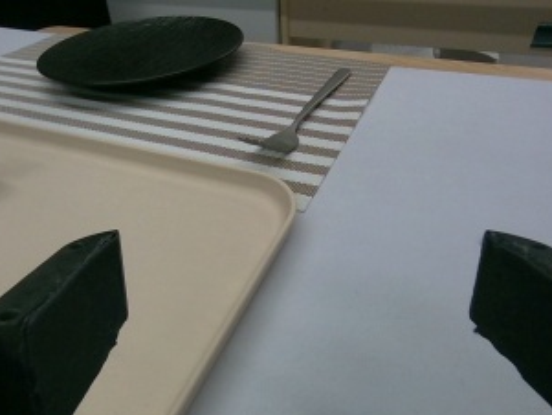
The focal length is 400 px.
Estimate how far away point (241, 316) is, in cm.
17.5
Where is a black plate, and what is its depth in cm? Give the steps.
Pixel: (129, 52)
Edges: (37, 67), (242, 36)
Apparent size = sqrt((242 - 37)^2 + (67 - 36)^2) = 207 px
Real size ≈ 20.2 cm
Distance from the camera = focal length * real size / apparent size = 400 * 20.2 / 207 = 39.0 cm
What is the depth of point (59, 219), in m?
0.23
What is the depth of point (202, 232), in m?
0.21
